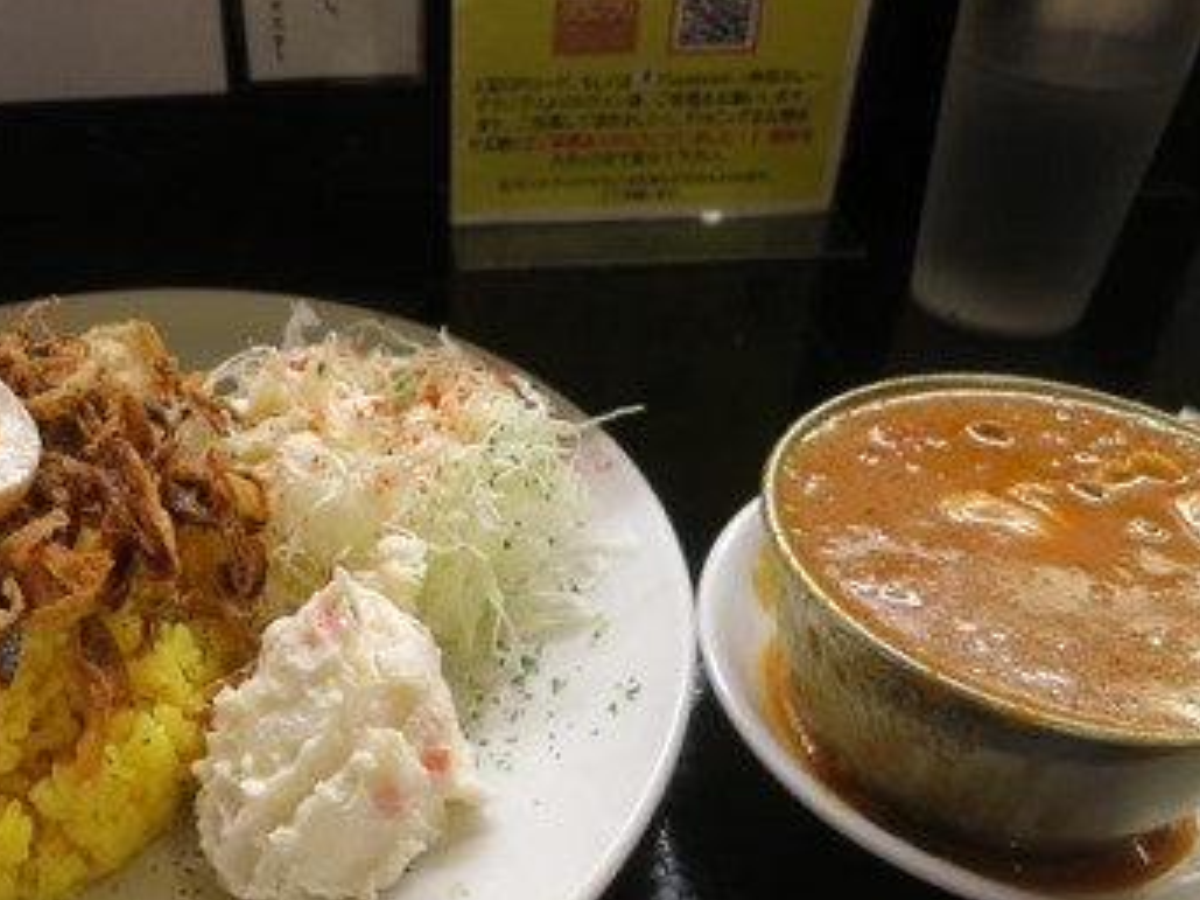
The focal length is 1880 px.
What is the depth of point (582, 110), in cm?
51.0
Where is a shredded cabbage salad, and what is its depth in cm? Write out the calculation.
Pixel: (418, 488)
Endpoints: (243, 351), (586, 621)
Size in pixels = sqrt((586 - 243)**2 + (621 - 351)**2) = 437 px
Real size ~ 9.7 cm
Depth = focal length * real size / size in pixels = 1880 * 9.7 / 437 = 41.7 cm
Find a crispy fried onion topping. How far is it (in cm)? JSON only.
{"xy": [8, 572], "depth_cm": 36.3}
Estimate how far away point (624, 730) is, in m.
0.363
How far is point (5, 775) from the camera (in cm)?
35.7
